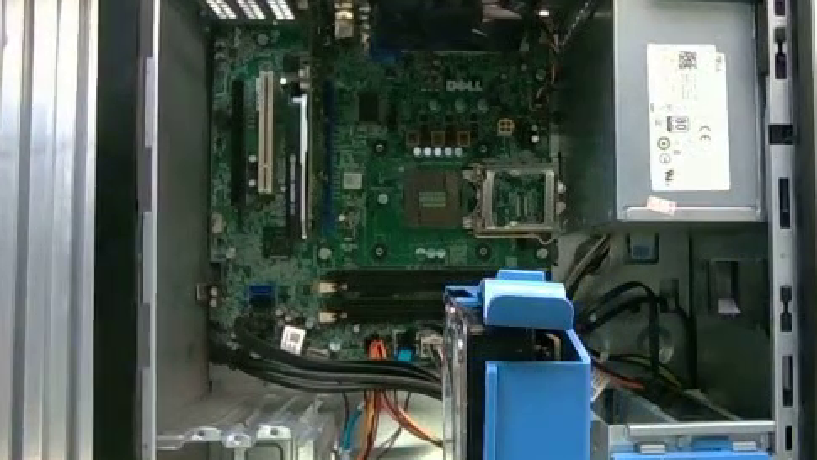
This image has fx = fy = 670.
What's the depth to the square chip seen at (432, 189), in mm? Maybe 480 mm.
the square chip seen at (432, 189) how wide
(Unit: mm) I'd put it at 39 mm.
